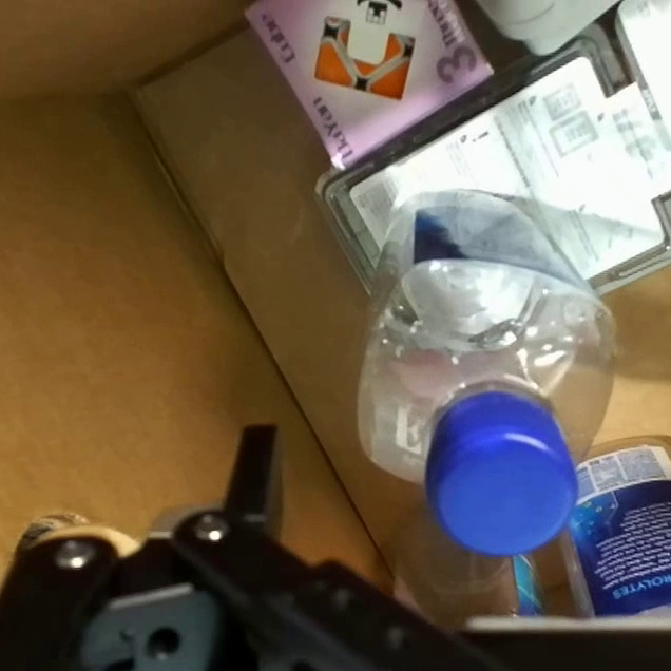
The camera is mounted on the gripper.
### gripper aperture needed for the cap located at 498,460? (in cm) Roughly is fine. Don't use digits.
Three centimetres

